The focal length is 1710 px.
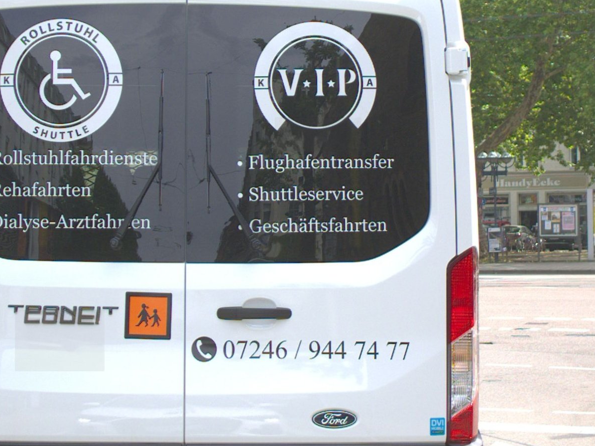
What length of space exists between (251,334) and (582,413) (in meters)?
9.55

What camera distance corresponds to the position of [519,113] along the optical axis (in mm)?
67850

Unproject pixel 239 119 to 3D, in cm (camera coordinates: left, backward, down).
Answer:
(18, -536, -32)

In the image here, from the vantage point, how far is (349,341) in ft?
17.4

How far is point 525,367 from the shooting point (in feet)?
60.4

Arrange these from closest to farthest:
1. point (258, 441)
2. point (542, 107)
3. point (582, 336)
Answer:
point (258, 441)
point (582, 336)
point (542, 107)

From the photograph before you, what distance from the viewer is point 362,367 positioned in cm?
532

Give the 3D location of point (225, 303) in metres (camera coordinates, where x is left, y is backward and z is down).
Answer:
(0.22, -5.27, 0.25)

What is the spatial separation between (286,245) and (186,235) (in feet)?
1.03

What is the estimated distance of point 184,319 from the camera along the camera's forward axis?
5259 mm

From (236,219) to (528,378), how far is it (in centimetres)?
1241

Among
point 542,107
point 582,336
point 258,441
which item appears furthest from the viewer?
point 542,107

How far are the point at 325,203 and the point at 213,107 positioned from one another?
0.47 meters

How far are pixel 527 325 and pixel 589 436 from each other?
11.2m

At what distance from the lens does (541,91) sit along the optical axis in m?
68.2

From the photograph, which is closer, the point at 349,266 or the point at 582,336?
the point at 349,266

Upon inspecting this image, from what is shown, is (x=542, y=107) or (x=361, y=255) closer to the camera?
(x=361, y=255)

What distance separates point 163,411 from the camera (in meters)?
5.23

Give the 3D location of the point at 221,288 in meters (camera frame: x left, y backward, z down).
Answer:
(0.23, -5.26, 0.20)

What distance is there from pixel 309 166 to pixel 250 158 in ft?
0.76

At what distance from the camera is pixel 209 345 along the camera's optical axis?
5.27m

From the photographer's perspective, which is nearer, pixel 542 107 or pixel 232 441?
pixel 232 441

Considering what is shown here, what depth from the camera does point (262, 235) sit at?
5.32 meters
